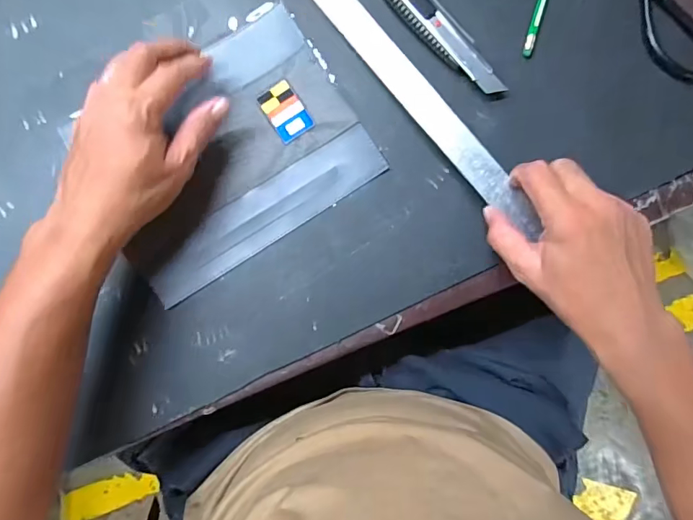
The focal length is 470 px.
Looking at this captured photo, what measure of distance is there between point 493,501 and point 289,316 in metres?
0.200

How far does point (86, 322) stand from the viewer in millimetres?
338

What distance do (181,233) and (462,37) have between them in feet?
0.962

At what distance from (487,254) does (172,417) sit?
0.951 ft

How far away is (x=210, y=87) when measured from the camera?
40.3 cm

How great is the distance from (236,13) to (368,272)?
0.255 m

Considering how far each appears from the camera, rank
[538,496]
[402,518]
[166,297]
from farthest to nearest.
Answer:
[166,297] → [538,496] → [402,518]

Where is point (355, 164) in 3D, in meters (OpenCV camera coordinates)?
(0.009, -0.084, 0.400)

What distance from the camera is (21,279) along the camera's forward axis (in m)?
0.311

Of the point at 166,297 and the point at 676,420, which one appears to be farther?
the point at 166,297

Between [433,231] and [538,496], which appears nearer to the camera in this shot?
[538,496]

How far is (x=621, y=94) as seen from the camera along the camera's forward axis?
0.404 meters

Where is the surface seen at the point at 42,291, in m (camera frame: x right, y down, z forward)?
(-0.187, 0.018, 0.306)

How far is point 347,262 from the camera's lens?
400 mm

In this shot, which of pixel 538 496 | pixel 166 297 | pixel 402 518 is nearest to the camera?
pixel 402 518

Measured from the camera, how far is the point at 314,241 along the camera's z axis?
0.399m

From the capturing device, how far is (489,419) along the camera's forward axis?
1.434 feet

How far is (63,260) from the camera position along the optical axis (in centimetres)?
31.1

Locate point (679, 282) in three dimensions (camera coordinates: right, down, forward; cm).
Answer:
(87.1, 5.6, 117.7)

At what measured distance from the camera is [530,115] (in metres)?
0.410

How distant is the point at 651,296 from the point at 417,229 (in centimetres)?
17.8

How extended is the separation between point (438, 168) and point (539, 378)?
0.782 ft

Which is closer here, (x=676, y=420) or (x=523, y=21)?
(x=676, y=420)
